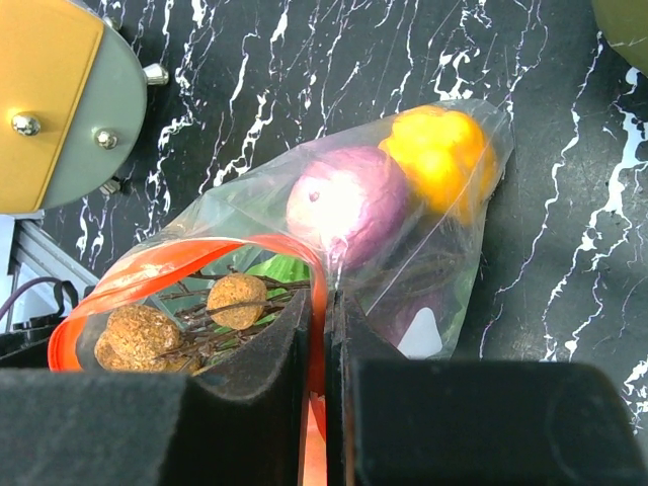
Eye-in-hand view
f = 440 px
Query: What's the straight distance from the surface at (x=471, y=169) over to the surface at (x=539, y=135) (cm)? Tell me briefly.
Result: Approximately 9.3 centimeters.
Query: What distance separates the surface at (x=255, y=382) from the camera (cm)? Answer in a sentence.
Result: The depth is 7.2 centimeters.
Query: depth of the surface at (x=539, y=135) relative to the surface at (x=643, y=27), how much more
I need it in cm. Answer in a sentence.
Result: The surface at (x=539, y=135) sits 11.2 centimeters further back.
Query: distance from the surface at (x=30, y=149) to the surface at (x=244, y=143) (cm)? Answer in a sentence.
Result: It comes to 20.6 centimeters.
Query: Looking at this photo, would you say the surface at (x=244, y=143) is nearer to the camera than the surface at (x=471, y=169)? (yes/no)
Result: no
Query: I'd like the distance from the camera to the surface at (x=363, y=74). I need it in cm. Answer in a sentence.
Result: I'd estimate 37.2 centimeters.
